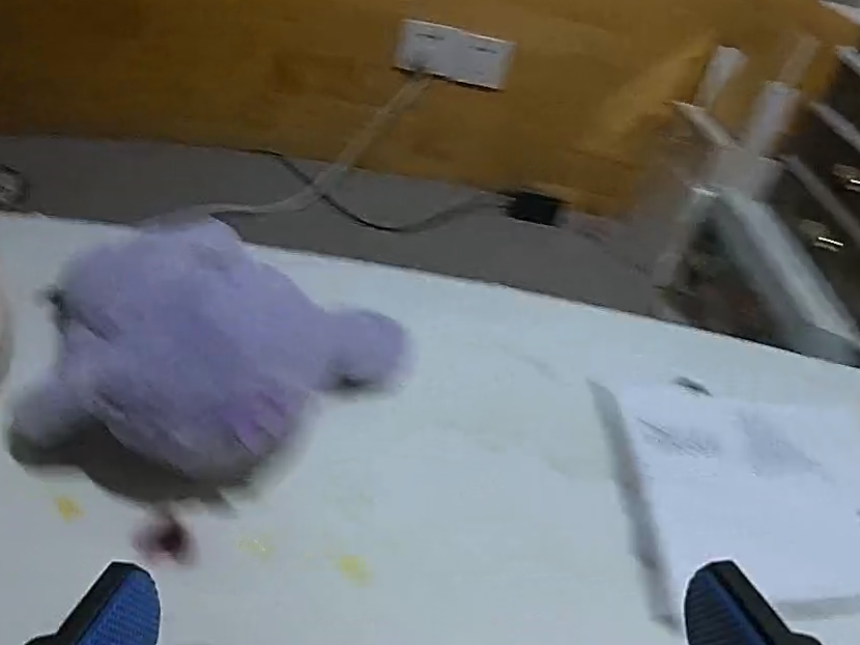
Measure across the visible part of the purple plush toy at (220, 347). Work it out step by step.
Real size ≈ 12.2 cm
Edges: (181, 478), (251, 248)
Size in the image = √((251 - 181)² + (478 - 248)²) = 240 px
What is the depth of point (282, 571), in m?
0.311
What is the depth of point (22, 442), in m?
0.322
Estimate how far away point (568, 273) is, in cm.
92.7
